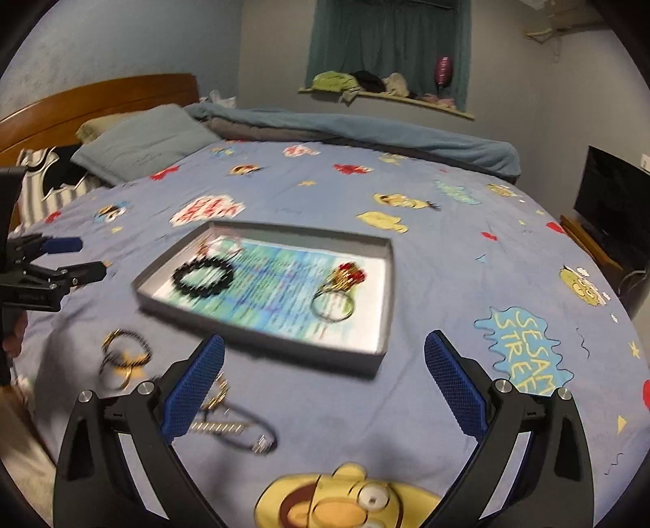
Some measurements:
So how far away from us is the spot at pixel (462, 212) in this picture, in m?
0.52 meters.
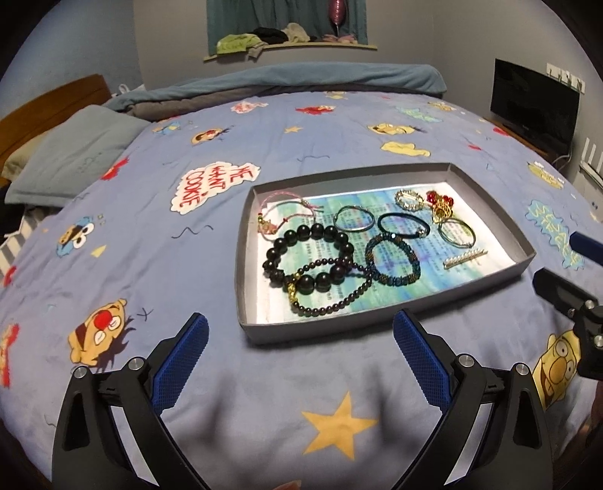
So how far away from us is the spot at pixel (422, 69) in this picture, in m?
0.82 meters.
